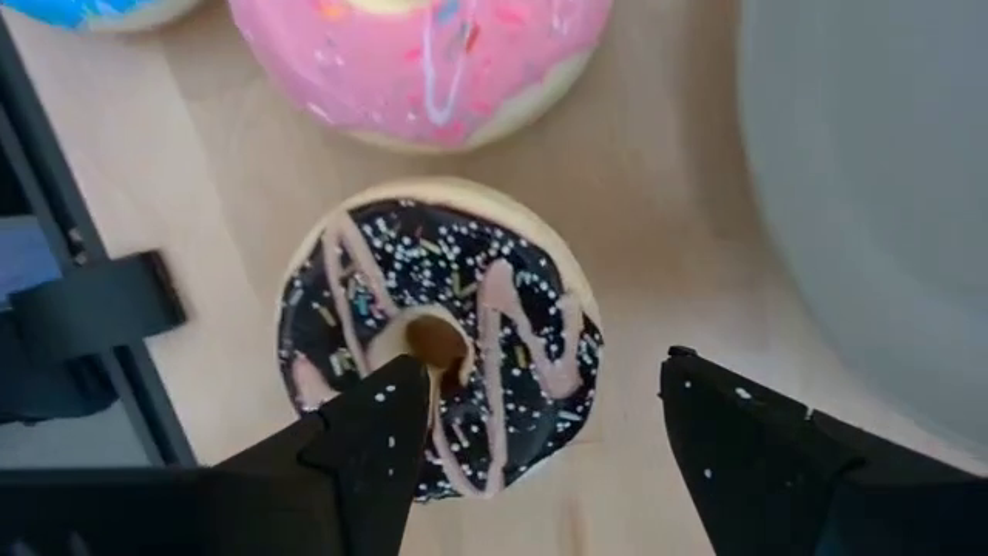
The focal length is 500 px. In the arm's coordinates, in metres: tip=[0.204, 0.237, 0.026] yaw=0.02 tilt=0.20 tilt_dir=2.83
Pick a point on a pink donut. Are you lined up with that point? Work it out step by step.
Pink donut: at (425, 62)
Where the gripper would land: (543, 364)
Error right in the picture ~ -0.025 m
Error up in the picture ~ 0.062 m
Picture right, in the arm's axes = (cos(yaw), sin(yaw)) = (cos(0.02), sin(0.02)) = (1.000, 0.020)
Picture up, in the arm's axes = (-sin(yaw), cos(yaw)) = (-0.020, 1.000)
Move = error right * picture right + error up * picture up = -0.025 * (1.000, 0.020) + 0.062 * (-0.020, 1.000) = (-0.026, 0.061) m
Goal = tip + move = (0.204, 0.237) + (-0.026, 0.061) = (0.178, 0.298) m
Length of the move = sqrt((-0.026)**2 + 0.061**2) = 0.066 m
Lined up (within 0.02 m)? 0.066 >= 0.02, so no
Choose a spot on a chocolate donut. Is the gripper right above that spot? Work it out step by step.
Chocolate donut: at (440, 334)
Where the gripper would land: (543, 364)
Error right in the picture ~ -0.025 m
Error up in the picture ~ 0.002 m
Picture right, in the arm's axes = (cos(yaw), sin(yaw)) = (cos(0.02), sin(0.02)) = (1.000, 0.020)
Picture up, in the arm's axes = (-sin(yaw), cos(yaw)) = (-0.020, 1.000)
Move = error right * picture right + error up * picture up = -0.025 * (1.000, 0.020) + 0.002 * (-0.020, 1.000) = (-0.025, 0.002) m
Goal = tip + move = (0.204, 0.237) + (-0.025, 0.002) = (0.179, 0.239) m
Length of the move = sqrt((-0.025)**2 + 0.002**2) = 0.025 m
Lined up (within 0.02 m)? 0.025 >= 0.02, so no
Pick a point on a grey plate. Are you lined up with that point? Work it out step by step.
Grey plate: at (880, 184)
Where the gripper would land: (543, 364)
Error right in the picture ~ 0.072 m
Error up in the picture ~ 0.038 m
Picture right, in the arm's axes = (cos(yaw), sin(yaw)) = (cos(0.02), sin(0.02)) = (1.000, 0.020)
Picture up, in the arm's axes = (-sin(yaw), cos(yaw)) = (-0.020, 1.000)
Move = error right * picture right + error up * picture up = 0.072 * (1.000, 0.020) + 0.038 * (-0.020, 1.000) = (0.071, 0.039) m
Goal = tip + move = (0.204, 0.237) + (0.071, 0.039) = (0.275, 0.276) m
Length of the move = sqrt(0.071**2 + 0.039**2) = 0.081 m
Lined up (within 0.02 m)? 0.081 >= 0.02, so no
